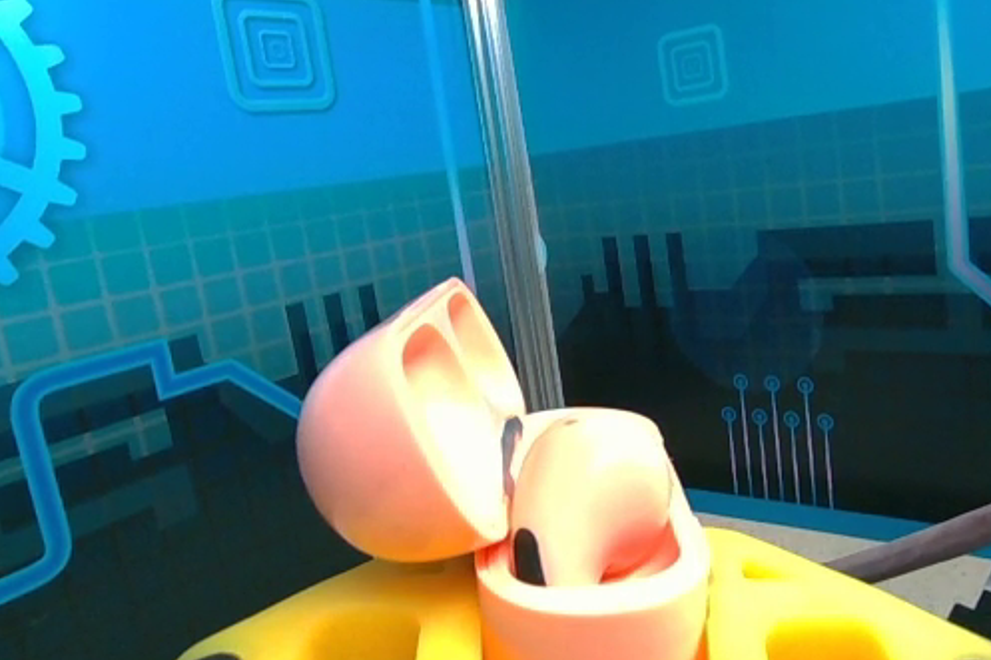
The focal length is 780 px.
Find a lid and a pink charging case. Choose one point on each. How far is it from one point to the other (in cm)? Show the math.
Lid: pixel (399, 447), depth ≈ 6.0 cm
Pink charging case: pixel (583, 641), depth ≈ 6.3 cm
Difference in the image plane ≈ 2.2 cm
Depth difference = 6.3 - 6.0 = 0.3 cm
Distance = √(difference in the image plane² + depth difference²) = √(2.2² + 0.3²) = 2.2 cm
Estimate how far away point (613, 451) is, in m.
0.070
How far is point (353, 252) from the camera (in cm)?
79.9
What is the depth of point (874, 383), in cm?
77.2
